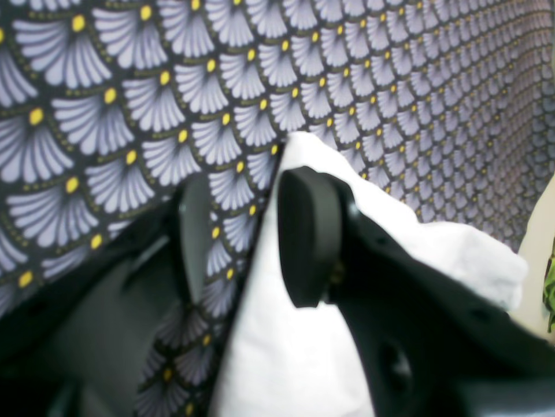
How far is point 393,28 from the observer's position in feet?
0.840

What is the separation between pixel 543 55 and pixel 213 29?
64.1 centimetres

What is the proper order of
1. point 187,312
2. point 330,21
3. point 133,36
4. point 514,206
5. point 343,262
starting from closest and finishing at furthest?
point 343,262 < point 133,36 < point 187,312 < point 330,21 < point 514,206

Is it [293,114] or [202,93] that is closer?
[202,93]

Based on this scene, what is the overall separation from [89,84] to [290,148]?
108mm

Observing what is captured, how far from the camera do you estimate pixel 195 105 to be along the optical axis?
0.504 ft

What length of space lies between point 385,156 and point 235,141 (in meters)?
0.149

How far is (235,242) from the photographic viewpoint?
179mm

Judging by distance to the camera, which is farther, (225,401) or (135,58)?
(225,401)

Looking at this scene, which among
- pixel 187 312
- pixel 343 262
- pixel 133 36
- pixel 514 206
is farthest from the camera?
pixel 514 206

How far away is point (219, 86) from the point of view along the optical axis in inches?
6.34

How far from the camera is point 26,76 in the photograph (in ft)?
0.352

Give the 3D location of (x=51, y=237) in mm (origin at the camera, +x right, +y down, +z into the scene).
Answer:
(-90, 11, 118)

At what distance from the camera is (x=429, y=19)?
0.291 metres

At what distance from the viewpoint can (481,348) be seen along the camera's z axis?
0.056 m

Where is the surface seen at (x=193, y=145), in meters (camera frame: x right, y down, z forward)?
(-0.043, -0.032, 0.156)

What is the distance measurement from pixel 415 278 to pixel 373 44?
0.222 meters

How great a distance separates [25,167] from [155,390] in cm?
12.2

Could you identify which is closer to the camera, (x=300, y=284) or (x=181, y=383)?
(x=300, y=284)

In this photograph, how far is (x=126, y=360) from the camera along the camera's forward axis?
7.4 centimetres

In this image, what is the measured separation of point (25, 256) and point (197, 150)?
8.6cm

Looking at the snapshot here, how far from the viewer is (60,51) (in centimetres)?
11.4

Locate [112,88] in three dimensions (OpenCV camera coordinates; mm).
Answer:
(-69, -50, 127)
